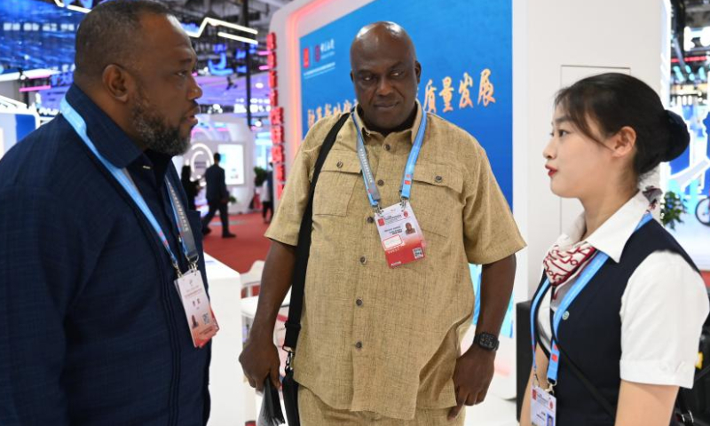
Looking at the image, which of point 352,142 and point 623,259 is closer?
point 623,259

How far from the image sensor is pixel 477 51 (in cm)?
370

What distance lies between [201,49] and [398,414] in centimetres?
1521

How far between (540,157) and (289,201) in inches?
77.0

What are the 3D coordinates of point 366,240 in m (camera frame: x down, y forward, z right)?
(0.08, 1.59, 0.03)

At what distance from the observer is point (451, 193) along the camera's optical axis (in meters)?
1.62

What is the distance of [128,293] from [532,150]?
2.58 meters

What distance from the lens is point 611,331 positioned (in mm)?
1184

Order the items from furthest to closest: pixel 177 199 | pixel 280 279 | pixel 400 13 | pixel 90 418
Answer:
pixel 400 13, pixel 280 279, pixel 177 199, pixel 90 418

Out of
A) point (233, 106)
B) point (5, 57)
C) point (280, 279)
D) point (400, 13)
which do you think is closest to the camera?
point (280, 279)

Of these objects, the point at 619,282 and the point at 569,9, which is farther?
the point at 569,9

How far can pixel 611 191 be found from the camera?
1301 mm

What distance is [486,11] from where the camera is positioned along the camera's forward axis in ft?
11.7

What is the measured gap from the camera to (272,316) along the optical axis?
1.71 m

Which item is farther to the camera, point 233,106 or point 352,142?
point 233,106

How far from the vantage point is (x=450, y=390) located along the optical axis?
161 centimetres

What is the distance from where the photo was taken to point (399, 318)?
156 cm

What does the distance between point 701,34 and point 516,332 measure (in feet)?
23.7

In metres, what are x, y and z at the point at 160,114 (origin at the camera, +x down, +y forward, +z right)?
(-0.22, 1.27, -0.43)

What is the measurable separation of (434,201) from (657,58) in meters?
2.49

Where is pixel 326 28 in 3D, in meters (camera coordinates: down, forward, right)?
(-1.91, 5.94, -0.30)

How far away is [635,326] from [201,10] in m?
14.6

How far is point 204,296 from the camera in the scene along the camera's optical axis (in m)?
1.35
